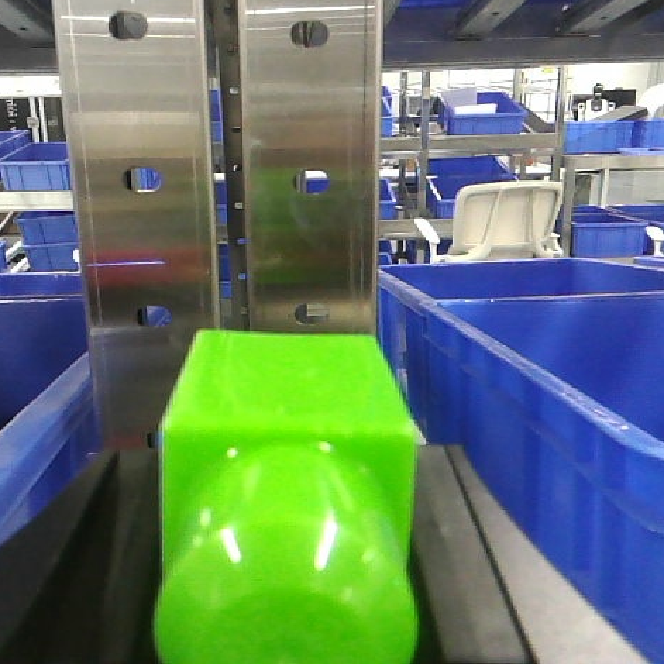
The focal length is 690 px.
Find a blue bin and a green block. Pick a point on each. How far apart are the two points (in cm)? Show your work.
Blue bin: pixel (567, 412), depth: about 30.7 cm
Green block: pixel (285, 412), depth: about 8.8 cm
Offset across the image: about 13.5 cm
Depth offset = 30.7 - 8.8 = 21.9 cm
Straight-line distance = sqrt(offset across the image^2 + depth offset^2) = sqrt(13.5^2 + 21.9^2) = 25.7 cm
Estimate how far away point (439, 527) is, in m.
0.090
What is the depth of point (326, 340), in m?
0.115
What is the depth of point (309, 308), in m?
0.239
